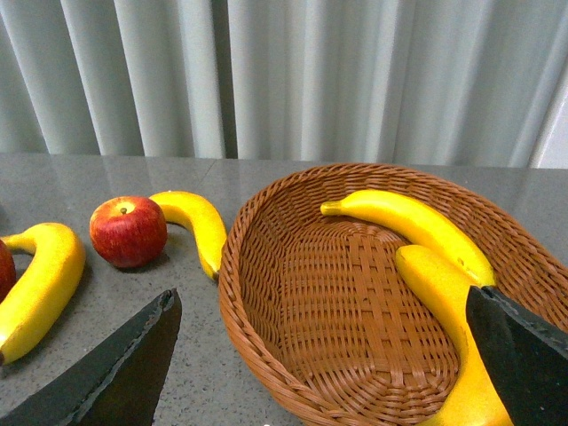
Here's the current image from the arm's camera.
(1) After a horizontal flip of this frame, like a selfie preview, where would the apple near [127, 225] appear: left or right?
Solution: Right.
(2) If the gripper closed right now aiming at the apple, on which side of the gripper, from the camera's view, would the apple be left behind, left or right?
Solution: Left.
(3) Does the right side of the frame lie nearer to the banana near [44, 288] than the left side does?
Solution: No.
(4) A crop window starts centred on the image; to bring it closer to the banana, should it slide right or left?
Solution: Left.
